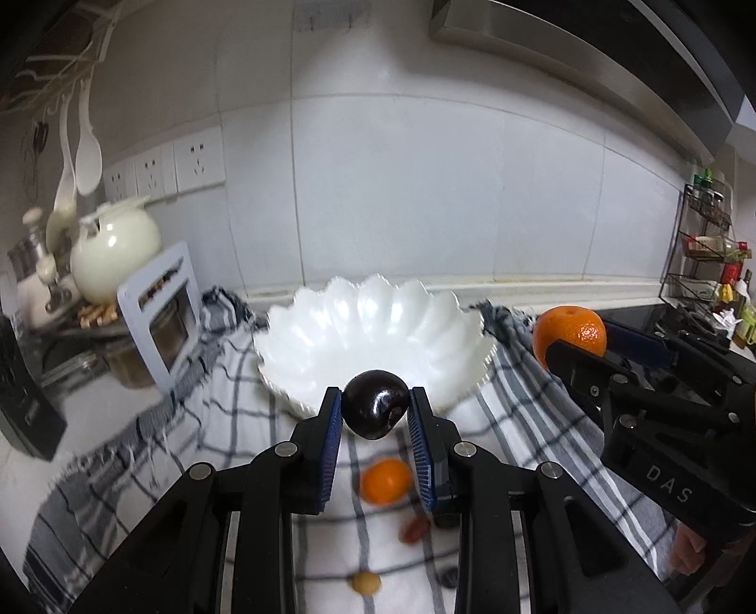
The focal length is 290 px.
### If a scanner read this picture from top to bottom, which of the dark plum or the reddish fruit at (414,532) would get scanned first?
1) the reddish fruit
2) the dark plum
2

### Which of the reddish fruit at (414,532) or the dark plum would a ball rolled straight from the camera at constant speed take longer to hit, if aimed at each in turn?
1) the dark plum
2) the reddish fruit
2

